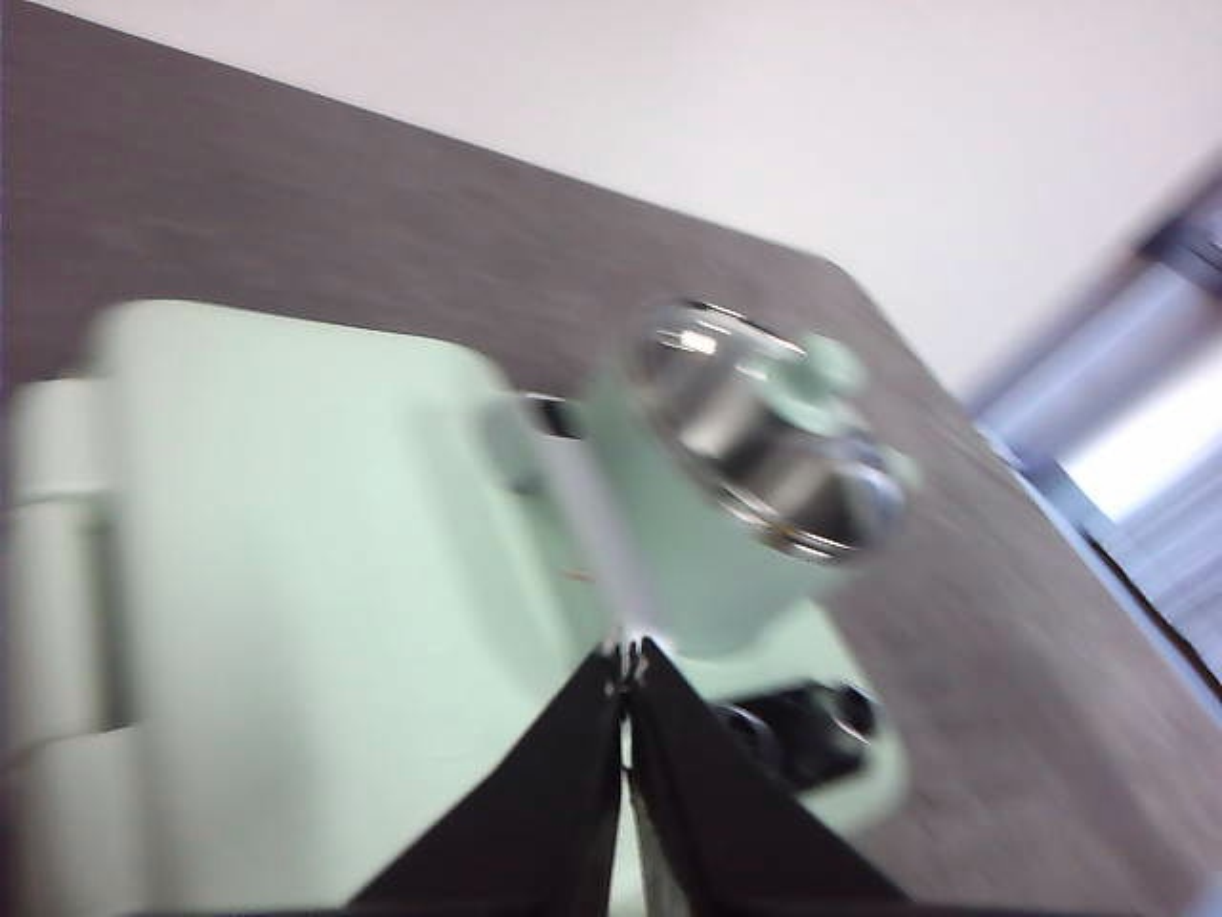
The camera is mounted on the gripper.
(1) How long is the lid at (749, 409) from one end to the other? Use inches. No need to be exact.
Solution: approximately 6 in
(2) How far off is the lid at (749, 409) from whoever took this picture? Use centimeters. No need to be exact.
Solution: approximately 38 cm
